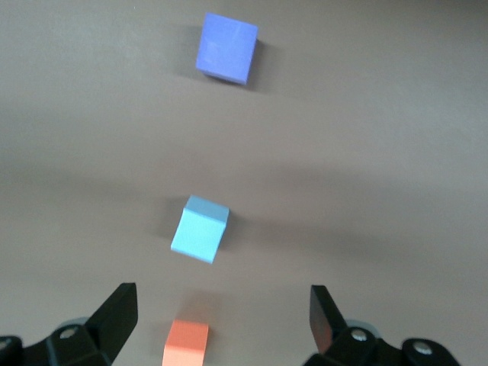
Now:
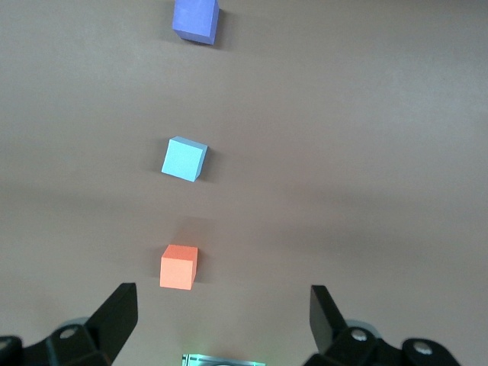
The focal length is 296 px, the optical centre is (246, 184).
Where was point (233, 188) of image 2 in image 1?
[258, 260]
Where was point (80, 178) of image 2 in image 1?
[66, 239]
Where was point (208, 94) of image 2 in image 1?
[234, 146]
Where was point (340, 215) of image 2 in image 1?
[386, 296]
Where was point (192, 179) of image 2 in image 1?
[209, 258]
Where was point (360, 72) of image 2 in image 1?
[429, 129]
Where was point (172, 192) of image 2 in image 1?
[182, 261]
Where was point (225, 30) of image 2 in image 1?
[262, 66]
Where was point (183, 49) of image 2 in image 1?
[205, 89]
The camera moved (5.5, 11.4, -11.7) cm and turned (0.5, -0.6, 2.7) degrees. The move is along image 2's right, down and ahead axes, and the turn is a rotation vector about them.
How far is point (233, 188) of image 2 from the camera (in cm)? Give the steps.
Same point in image 1: (258, 260)
Lens distortion: small
Without the rotation = (258, 260) rotated by (-0.5, 0.6, -2.7) degrees = (265, 262)
Parallax in y = 262 − 188 = 74 px
Pixels from centre = 262 − 184 = 78 px
Depth = (focal length × move down − pixels from centre × move ahead) ÷ parallax = (296 × 11.4 − 78 × (-11.7)) ÷ 74 = (3374.4 − (-912.6)) ÷ 74 = 4287 ÷ 74 = 57.9 cm
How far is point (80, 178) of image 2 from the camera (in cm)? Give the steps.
Same point in image 1: (66, 239)
Lens distortion: small
Without the rotation = (66, 239) rotated by (-0.5, 0.6, -2.7) degrees = (73, 250)
Parallax in y = 250 − 178 = 72 px
Pixels from centre = 250 − 184 = 66 px
Depth = (focal length × move down − pixels from centre × move ahead) ÷ parallax = (296 × 11.4 − 66 × (-11.7)) ÷ 72 = (3374.4 − (-772.2)) ÷ 72 = 4146.6 ÷ 72 = 57.6 cm
